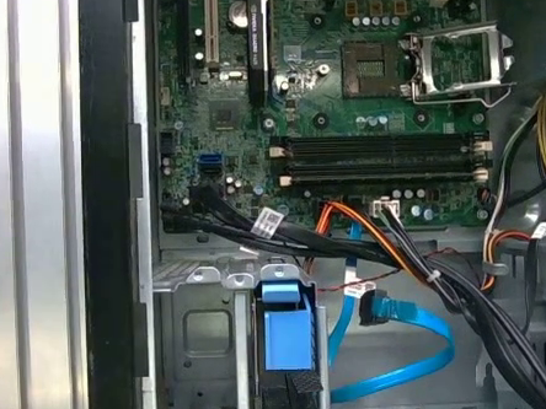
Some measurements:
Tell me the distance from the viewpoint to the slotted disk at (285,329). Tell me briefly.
Seen from the camera, the slotted disk at (285,329) lies at a depth of 21.9 cm.
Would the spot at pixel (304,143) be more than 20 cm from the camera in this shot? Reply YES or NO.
YES.
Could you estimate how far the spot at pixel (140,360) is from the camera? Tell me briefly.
Relative to the camera, the spot at pixel (140,360) sits at a depth of 20.4 cm.
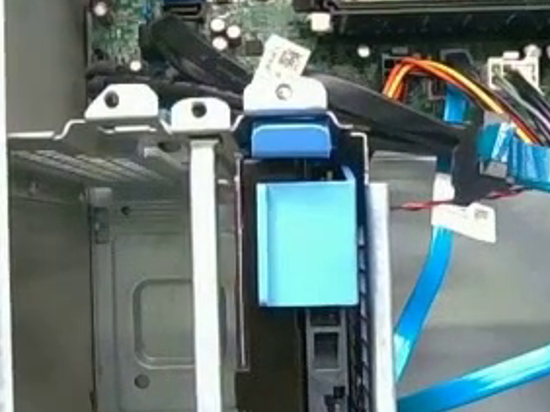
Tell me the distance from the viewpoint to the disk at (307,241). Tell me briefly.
Seen from the camera, the disk at (307,241) lies at a depth of 16.2 cm.
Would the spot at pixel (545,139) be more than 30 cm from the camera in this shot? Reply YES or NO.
NO.
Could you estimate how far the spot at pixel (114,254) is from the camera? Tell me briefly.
Relative to the camera, the spot at pixel (114,254) sits at a depth of 31.7 cm.
